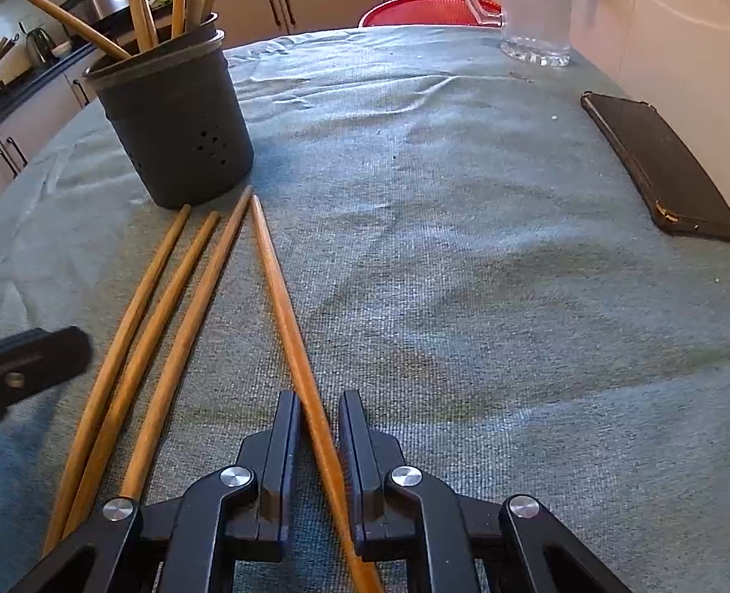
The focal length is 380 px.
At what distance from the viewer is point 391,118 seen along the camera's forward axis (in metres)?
0.247

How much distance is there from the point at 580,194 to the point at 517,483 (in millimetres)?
158

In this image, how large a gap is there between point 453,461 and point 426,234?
0.102m

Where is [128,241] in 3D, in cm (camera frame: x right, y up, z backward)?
(-14.0, 3.4, -19.6)

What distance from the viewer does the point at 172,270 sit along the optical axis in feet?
0.582

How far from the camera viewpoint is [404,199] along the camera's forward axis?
19.2 cm

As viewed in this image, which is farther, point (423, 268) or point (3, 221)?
point (3, 221)

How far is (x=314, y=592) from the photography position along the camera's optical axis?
0.090 metres

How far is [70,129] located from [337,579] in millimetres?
572

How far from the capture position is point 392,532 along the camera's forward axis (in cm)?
6.8

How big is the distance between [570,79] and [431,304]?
0.309m

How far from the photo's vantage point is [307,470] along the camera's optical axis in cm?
11.3

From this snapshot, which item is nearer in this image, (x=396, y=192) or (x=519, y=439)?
(x=519, y=439)

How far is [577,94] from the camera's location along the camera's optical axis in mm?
266

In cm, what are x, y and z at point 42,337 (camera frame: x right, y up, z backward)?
(-11.2, -1.4, -9.8)

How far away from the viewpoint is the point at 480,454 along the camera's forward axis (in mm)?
114

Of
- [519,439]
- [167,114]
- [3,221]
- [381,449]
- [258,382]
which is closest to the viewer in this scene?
[381,449]

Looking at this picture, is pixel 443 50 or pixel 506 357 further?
pixel 443 50

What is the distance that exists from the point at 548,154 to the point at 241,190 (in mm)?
191

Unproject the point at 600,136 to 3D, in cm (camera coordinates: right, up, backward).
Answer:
(17.6, 11.6, -22.4)

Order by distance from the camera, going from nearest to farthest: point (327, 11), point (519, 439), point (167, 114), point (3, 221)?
1. point (519, 439)
2. point (167, 114)
3. point (3, 221)
4. point (327, 11)

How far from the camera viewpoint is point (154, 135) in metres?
0.165

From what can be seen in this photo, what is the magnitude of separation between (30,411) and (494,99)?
1.191 ft
